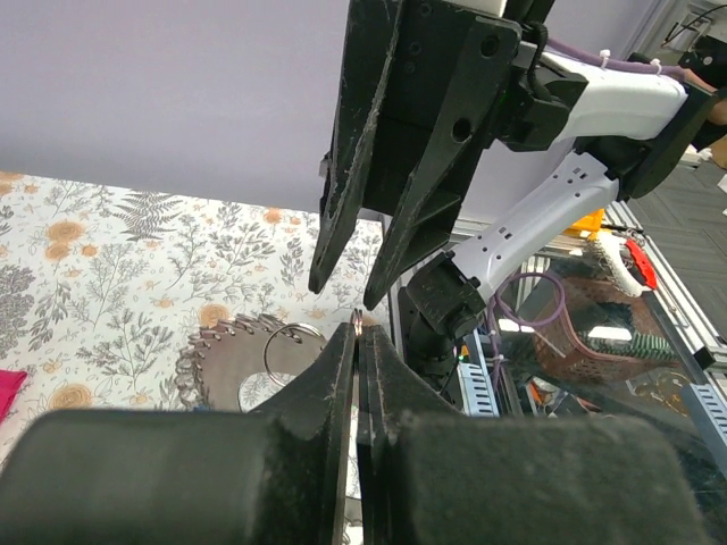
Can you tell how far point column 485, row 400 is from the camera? The depth is 58.0 cm.
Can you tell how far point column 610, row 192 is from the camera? The depth is 46.8 cm.
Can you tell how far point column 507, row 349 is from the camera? The depth is 64.9 cm.
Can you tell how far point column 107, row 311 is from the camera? The depth is 55.6 cm.
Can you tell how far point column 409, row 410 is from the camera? The depth is 7.8 cm.
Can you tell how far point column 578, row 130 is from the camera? The depth is 36.2 cm.
